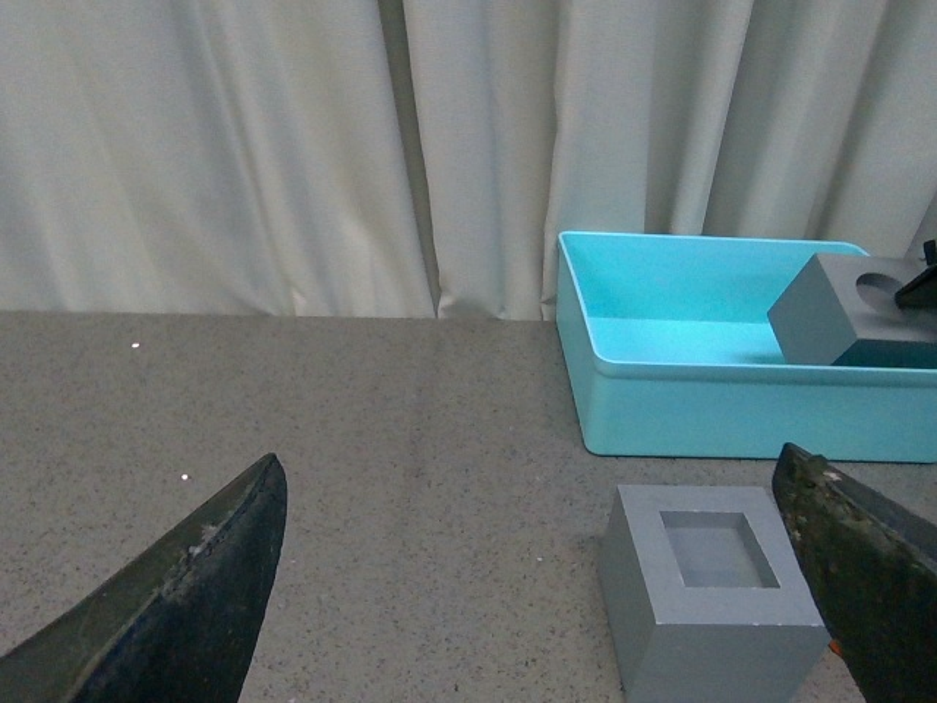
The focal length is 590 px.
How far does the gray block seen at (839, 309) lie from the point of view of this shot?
About 44.4 cm.

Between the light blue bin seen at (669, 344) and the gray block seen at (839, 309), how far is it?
Close to 19.8 cm.

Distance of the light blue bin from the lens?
Somewhere near 62.9 cm.

